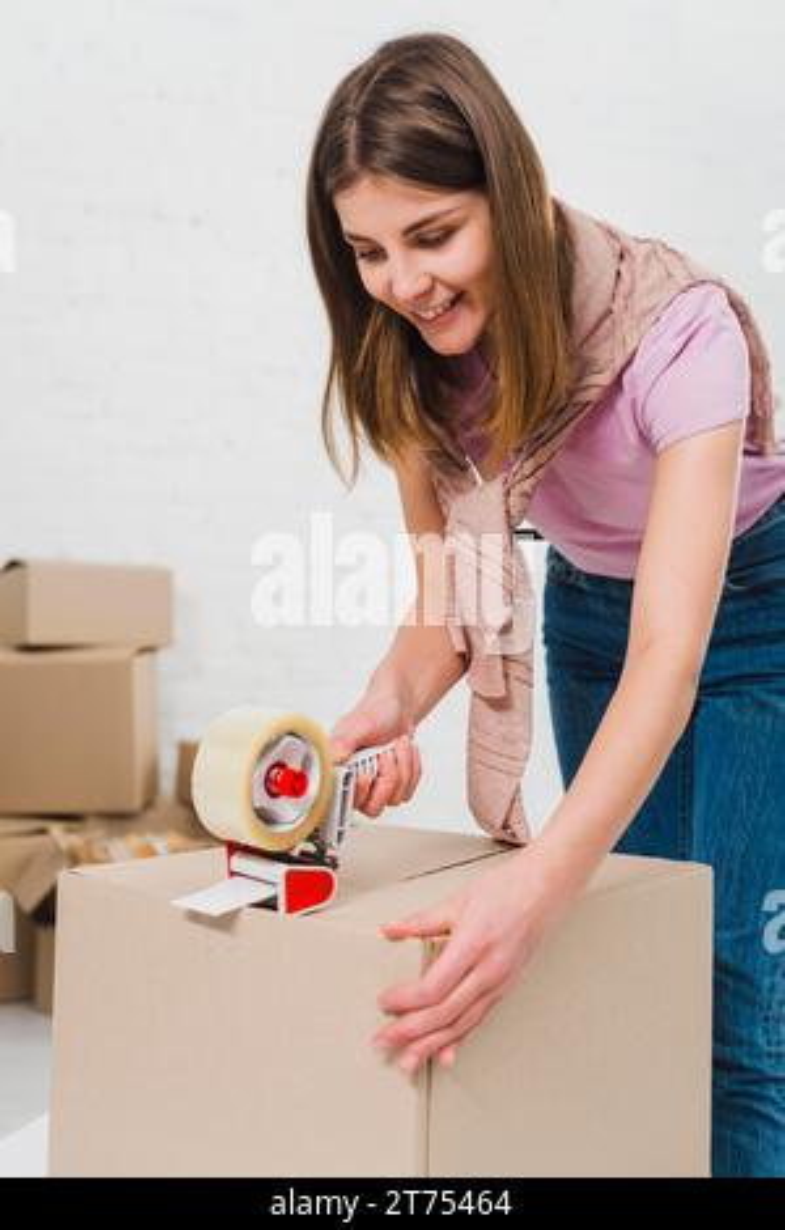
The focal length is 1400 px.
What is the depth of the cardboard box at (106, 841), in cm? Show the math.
Edge pixels: (0, 870), (214, 843)
Physical size ~ 35.9 cm
Size in the image = sqrt((214 - 0)**2 + (870 - 843)**2) = 216 px
Distance = focal length * physical size / size in the image = 1400 * 35.9 / 216 = 232.7 cm
